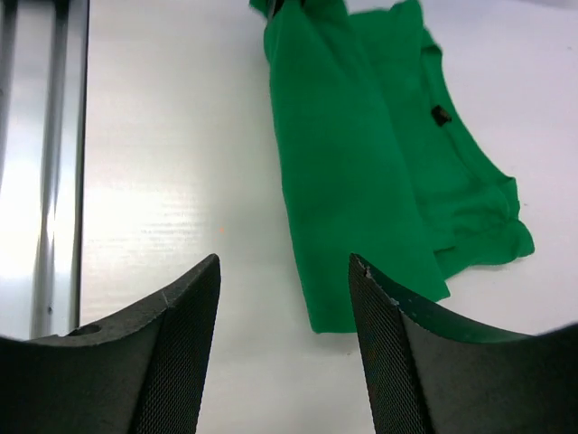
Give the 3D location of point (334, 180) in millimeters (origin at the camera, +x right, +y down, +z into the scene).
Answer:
(29, -23, 215)

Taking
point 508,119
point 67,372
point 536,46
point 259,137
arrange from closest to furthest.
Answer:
1. point 67,372
2. point 259,137
3. point 508,119
4. point 536,46

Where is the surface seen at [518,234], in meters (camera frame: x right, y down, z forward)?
(0.191, 0.014, 0.288)

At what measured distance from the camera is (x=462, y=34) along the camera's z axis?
1.218 ft

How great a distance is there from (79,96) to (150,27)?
81 millimetres

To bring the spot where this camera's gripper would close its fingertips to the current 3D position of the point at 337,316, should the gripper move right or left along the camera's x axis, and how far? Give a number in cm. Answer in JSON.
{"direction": "right", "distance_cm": 3.1}

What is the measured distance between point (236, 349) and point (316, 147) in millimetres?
133

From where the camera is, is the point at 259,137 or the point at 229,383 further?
the point at 259,137

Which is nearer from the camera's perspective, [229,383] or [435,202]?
[229,383]

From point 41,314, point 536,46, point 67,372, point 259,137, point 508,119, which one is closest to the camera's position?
point 67,372

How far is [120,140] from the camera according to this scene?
240 mm

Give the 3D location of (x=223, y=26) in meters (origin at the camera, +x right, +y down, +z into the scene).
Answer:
(-0.053, -0.159, 0.292)

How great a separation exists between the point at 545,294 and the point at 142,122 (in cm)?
35.0

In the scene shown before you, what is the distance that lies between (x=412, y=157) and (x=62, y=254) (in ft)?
0.853

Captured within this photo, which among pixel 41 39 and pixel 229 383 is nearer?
pixel 229 383

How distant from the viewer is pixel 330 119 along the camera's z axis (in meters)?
0.217

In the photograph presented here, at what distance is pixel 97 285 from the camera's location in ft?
0.685

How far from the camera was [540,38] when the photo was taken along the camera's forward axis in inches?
16.09

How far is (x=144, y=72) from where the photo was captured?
0.260m

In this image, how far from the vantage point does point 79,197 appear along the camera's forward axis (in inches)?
8.72

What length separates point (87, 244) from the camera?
0.214m

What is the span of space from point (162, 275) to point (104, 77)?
0.149 m

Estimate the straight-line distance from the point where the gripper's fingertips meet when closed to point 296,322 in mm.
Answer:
97

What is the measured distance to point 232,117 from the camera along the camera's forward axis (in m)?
0.268

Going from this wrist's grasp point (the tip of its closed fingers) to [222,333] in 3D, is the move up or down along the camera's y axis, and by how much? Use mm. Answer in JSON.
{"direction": "down", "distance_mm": 51}

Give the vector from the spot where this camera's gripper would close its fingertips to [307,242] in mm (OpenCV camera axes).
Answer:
(14, -6, 61)

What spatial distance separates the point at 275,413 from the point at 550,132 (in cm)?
37.8
